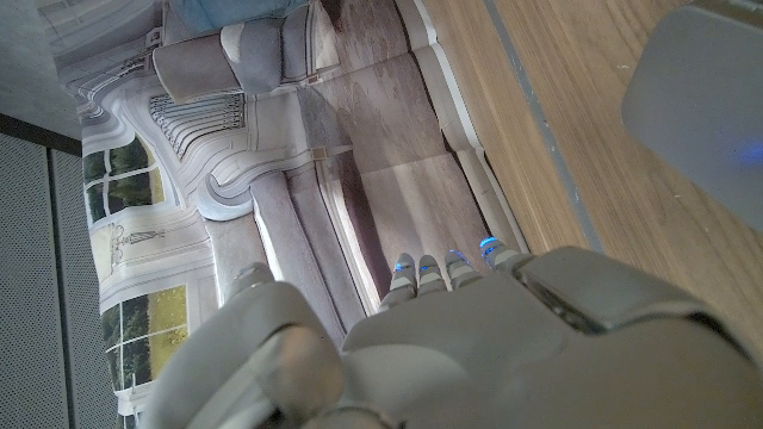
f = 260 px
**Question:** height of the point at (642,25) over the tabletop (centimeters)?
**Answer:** 0.0

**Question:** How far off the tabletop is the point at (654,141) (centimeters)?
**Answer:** 2.3

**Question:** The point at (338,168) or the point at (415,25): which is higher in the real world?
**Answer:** point at (338,168)

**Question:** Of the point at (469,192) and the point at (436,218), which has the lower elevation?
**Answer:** point at (469,192)

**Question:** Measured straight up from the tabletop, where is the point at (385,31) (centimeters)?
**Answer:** 9.2

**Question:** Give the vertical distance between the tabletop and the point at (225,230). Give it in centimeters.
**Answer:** 50.9

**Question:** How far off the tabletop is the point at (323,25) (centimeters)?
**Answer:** 20.7

